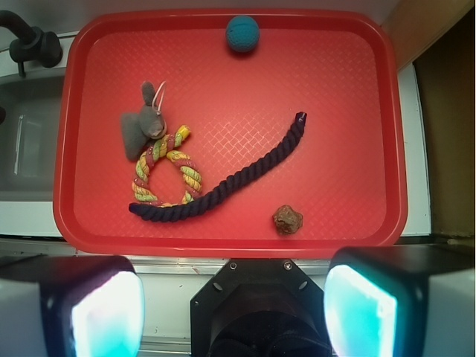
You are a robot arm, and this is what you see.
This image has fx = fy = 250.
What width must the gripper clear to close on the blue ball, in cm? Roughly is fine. Roughly 4 centimeters.
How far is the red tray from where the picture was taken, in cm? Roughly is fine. Roughly 31 centimeters.
